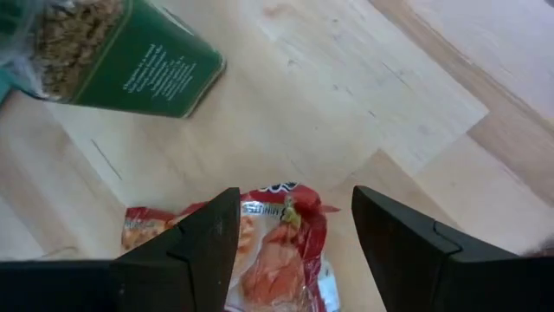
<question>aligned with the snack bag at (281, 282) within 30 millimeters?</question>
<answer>no</answer>
